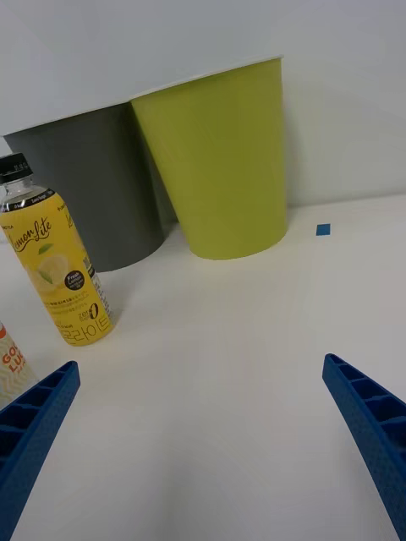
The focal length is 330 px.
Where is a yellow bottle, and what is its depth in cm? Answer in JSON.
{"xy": [40, 230], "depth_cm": 30.8}
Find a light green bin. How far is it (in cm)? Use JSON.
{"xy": [220, 156], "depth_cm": 39.3}
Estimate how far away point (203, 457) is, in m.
0.23
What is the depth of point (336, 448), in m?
0.21
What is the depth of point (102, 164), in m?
0.45
